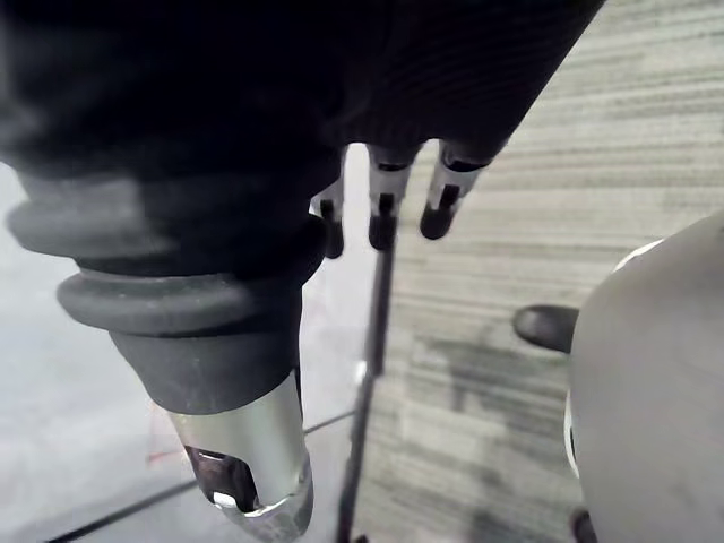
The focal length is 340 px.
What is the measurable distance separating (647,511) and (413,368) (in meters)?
0.501

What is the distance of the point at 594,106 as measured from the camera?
1.670 feet

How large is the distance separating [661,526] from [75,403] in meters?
0.353

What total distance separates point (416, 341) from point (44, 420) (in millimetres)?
520

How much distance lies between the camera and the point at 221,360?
0.063 meters

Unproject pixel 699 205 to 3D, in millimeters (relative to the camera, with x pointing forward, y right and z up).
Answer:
(442, 452, 101)

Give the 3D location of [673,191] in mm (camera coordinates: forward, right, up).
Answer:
(456, 429, 122)

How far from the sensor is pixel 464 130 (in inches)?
3.35

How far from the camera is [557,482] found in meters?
0.510

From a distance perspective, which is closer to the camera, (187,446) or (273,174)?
(273,174)

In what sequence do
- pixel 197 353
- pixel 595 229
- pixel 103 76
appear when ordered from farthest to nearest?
pixel 595 229, pixel 197 353, pixel 103 76

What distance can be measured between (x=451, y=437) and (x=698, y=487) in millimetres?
509

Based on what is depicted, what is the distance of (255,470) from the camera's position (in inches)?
3.00

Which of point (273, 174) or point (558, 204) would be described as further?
point (558, 204)

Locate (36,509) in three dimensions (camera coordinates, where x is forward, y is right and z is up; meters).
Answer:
(0.238, -0.228, -0.163)

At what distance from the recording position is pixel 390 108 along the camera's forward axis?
7.2 centimetres

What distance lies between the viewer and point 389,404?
65.6 centimetres

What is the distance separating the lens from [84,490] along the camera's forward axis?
264 mm

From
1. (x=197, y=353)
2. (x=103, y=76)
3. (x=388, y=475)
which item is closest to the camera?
(x=103, y=76)

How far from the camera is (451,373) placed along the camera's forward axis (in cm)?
59.8

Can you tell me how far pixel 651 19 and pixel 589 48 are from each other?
7.9 centimetres

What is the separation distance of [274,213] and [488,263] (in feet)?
1.884

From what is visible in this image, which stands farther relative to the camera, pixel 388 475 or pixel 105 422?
pixel 388 475
